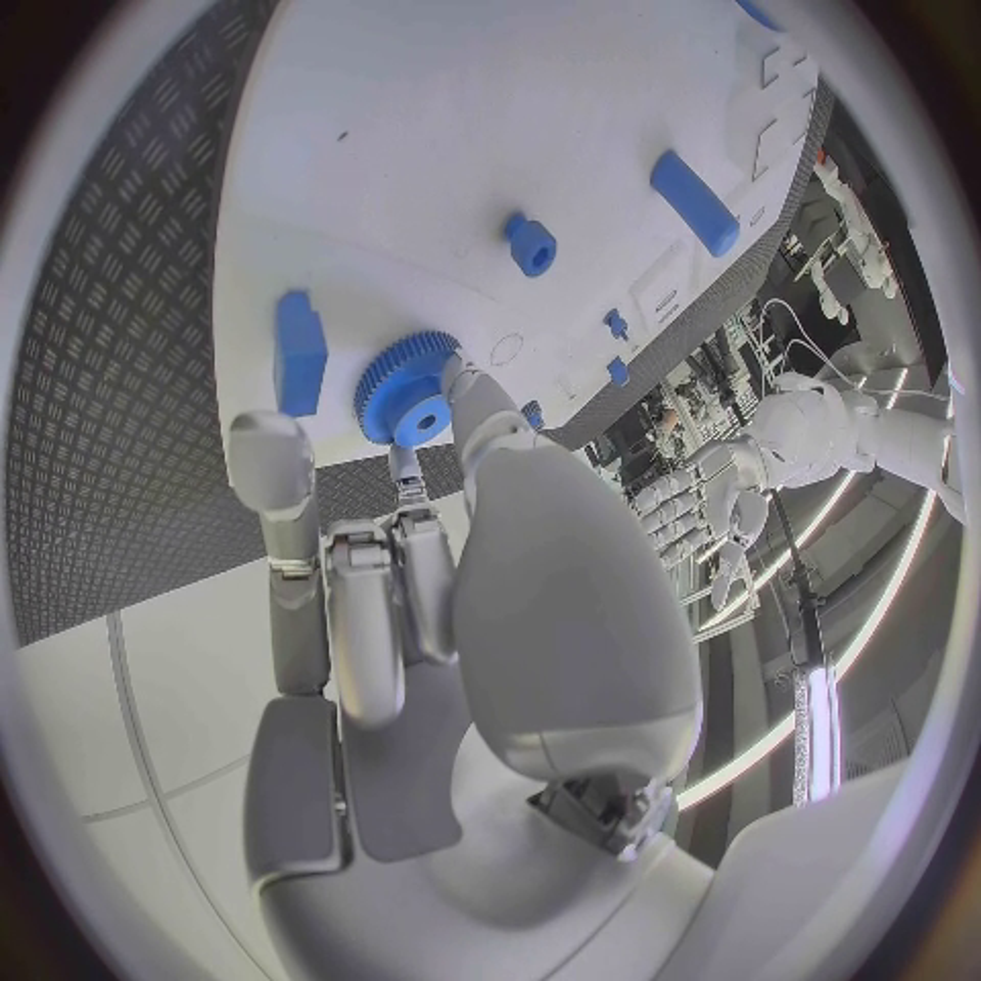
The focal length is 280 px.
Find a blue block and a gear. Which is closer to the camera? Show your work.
Blue block: at (303, 348), depth ≈ 5.7 cm
Gear: at (409, 391), depth ≈ 11.7 cm
Depths: 5.7 < 11.7
Closer: blue block
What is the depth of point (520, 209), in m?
0.07
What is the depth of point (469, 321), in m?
0.12
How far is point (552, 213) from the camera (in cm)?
8.0
